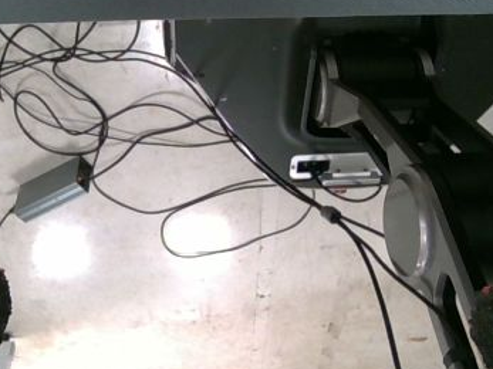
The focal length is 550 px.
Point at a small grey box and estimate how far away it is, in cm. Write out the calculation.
Position in the image: (66, 182)
Opposite edges: (15, 207), (91, 169)
Size in pixels = sqrt((91 - 15)^2 + (207 - 169)^2) = 85 px
Actual size: about 21.6 cm
Depth = focal length * actual size / size in pixels = 550 * 21.6 / 85 = 139.8 cm
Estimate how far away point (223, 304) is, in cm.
185.3
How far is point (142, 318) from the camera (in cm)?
190.2
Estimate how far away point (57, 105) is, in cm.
127.9
